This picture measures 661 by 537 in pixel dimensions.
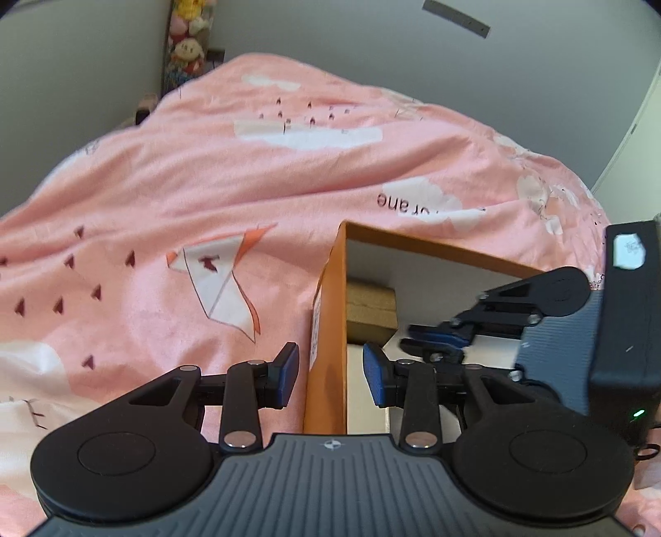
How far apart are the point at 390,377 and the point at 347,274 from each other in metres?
0.16

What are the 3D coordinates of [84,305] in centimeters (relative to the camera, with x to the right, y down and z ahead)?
(-20.7, 2.4, 19.7)

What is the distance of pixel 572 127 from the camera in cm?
152.8

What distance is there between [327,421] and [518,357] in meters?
0.12

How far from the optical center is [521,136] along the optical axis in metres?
1.69

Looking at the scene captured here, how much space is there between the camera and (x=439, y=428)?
0.06 meters

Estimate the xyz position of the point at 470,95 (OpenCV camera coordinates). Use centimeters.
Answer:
(87.8, -114.4, 156.0)

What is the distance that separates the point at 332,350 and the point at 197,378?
0.09 meters

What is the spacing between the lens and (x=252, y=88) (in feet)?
1.90

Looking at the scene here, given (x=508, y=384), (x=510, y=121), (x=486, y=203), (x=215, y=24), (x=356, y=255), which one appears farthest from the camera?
(x=510, y=121)

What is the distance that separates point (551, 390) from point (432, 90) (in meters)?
1.96

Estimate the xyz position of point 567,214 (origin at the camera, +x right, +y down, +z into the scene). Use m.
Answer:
(0.728, -0.192, 0.733)

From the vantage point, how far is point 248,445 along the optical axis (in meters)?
0.06

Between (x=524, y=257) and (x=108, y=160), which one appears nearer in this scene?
(x=108, y=160)

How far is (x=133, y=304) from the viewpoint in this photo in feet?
0.73

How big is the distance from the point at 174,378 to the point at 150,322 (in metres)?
0.16

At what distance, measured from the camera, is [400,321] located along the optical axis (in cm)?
30.9

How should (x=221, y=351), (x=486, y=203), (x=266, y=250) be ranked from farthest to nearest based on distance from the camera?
(x=486, y=203) → (x=266, y=250) → (x=221, y=351)

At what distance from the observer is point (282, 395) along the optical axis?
106 mm

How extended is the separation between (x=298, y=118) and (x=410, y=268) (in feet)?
1.37

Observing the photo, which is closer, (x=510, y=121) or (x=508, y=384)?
(x=508, y=384)

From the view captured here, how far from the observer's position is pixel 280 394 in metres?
0.10
